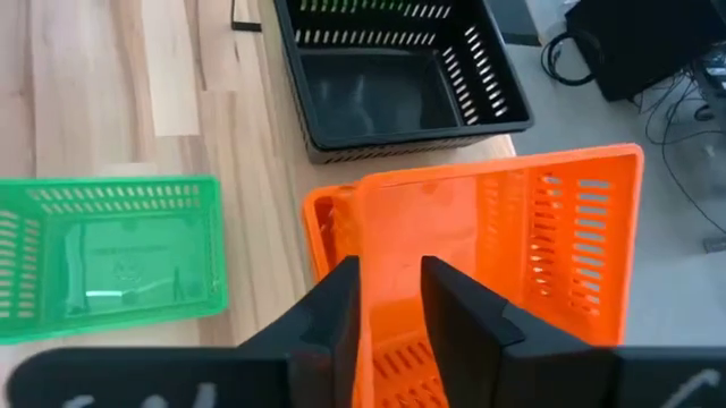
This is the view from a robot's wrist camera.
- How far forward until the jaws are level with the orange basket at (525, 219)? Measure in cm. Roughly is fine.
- 12 cm forward.
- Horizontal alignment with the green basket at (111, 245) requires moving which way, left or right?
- It's left for the green basket at (111, 245).
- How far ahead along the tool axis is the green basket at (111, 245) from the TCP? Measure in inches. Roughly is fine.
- Roughly 7 in.
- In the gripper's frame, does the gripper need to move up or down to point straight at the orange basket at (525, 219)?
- Move down.
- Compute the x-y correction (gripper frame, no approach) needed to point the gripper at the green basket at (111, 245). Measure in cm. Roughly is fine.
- Move 23 cm to the left and 9 cm down.
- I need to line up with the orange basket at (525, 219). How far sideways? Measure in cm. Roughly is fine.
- About 10 cm to the right.
